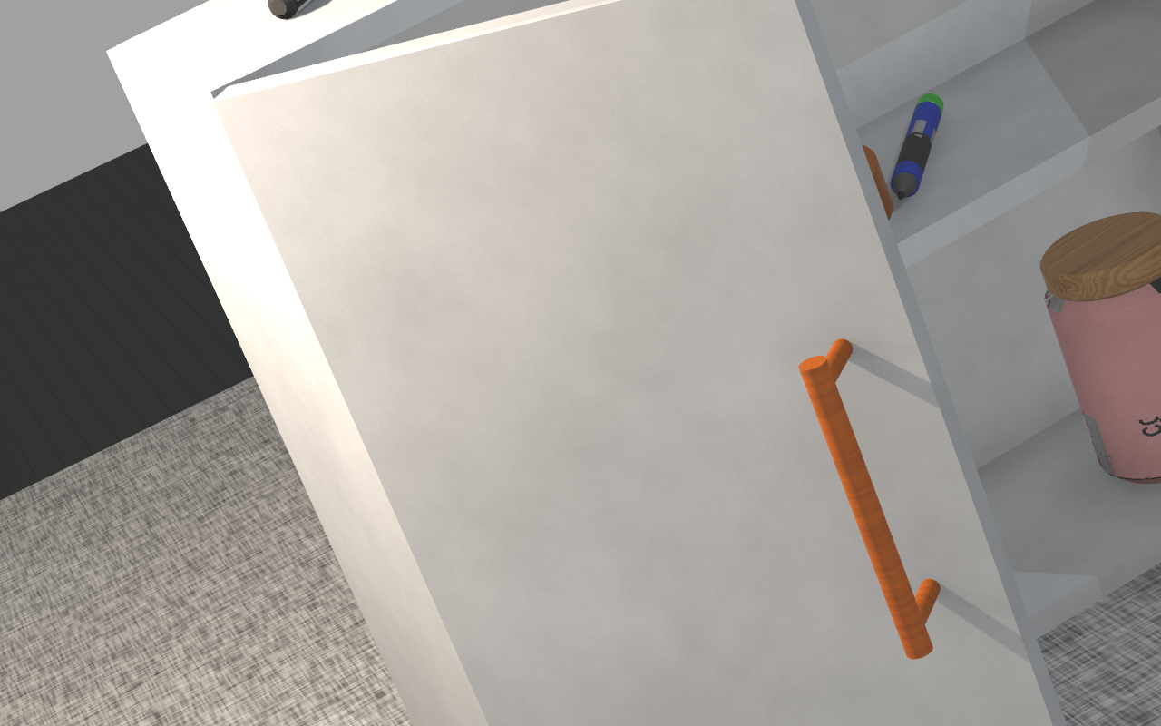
point [213, 442] or point [658, 671] nearer to camera -> point [658, 671]
How far is the marker at [917, 146] from me, looking through this camera? -> 1.35 metres
In this picture, how far from the camera is point [334, 169]? -> 1.12 metres
How far away from the viewer does point [445, 425] sit? -> 1.16 metres
From the viewpoint of this shot, is point [368, 652] under 1 metre away? -> no
